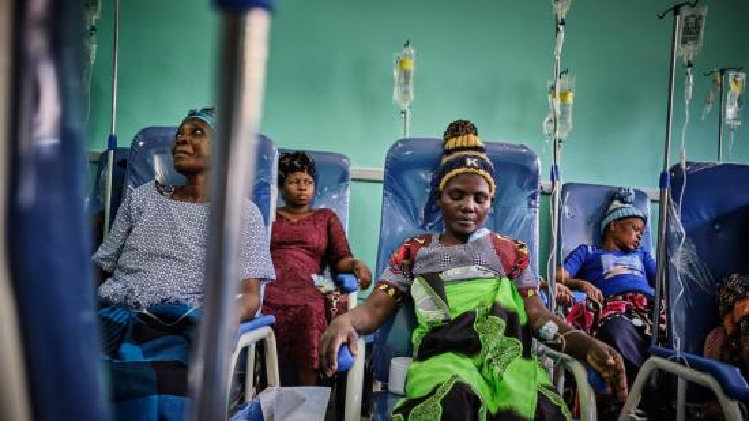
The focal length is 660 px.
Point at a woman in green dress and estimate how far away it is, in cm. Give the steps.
Location: (470, 308)
Endpoints: (445, 131), (505, 417)
Apparent span = √((505 − 445)² + (417 − 131)²) = 292 px
Actual span ≈ 98.1 cm
Depth = focal length × actual span ÷ apparent span = 660 × 98.1 ÷ 292 = 221.7 cm
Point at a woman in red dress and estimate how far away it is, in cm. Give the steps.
Location: (298, 266)
Endpoints: (301, 383), (304, 154)
Apparent span = √((304 − 301)² + (383 − 154)²) = 229 px
Actual span ≈ 113.7 cm
Depth = focal length × actual span ÷ apparent span = 660 × 113.7 ÷ 229 = 327.7 cm
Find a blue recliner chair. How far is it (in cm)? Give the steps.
Location: (591, 217)
Endpoints: (559, 239), (643, 191)
Apparent span = √((643 − 559)² + (239 − 191)²) = 97 px
Actual span ≈ 56.1 cm
Depth = focal length × actual span ÷ apparent span = 660 × 56.1 ÷ 97 = 381.7 cm
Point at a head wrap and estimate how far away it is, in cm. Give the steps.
Location: (463, 156)
Endpoints: (458, 120), (490, 194)
Apparent span = √((490 − 458)² + (194 − 120)²) = 81 px
Actual span ≈ 31.4 cm
Depth = focal length × actual span ÷ apparent span = 660 × 31.4 ÷ 81 = 255.9 cm
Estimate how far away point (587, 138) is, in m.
4.33
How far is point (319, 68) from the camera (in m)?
4.15
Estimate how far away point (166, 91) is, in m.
4.08
